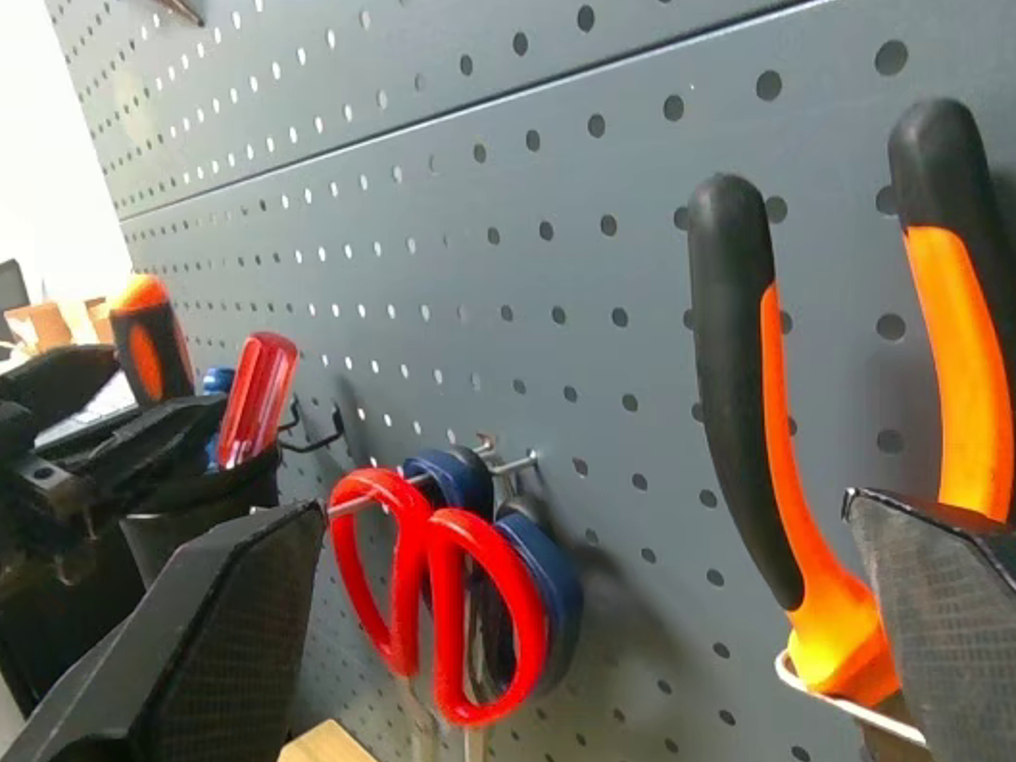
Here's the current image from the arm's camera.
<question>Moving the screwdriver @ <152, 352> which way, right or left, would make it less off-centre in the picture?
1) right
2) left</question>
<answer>1)</answer>
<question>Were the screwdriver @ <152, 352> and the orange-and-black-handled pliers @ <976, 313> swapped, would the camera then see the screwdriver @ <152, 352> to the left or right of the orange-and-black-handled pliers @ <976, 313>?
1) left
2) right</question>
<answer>2)</answer>
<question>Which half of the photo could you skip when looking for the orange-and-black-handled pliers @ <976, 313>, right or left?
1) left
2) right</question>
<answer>1)</answer>
